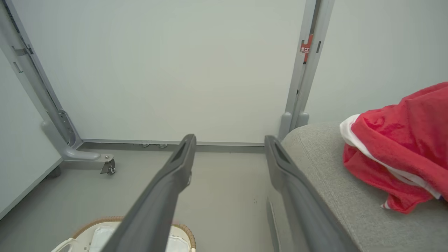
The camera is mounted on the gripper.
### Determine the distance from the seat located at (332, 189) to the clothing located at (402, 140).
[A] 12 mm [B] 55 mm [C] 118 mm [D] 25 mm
C

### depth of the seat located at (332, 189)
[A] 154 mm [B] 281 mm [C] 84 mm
B

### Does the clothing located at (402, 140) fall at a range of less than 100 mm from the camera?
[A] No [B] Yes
A

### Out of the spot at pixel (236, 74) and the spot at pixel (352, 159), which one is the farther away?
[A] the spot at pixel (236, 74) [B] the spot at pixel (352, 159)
A

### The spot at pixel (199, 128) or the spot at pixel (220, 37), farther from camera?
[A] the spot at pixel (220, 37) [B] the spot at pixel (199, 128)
B

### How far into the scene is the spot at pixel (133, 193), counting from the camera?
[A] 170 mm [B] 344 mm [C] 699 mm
C

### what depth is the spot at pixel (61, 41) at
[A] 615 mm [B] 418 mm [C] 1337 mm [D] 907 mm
A

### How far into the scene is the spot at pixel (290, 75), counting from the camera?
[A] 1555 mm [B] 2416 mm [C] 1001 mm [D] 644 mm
D

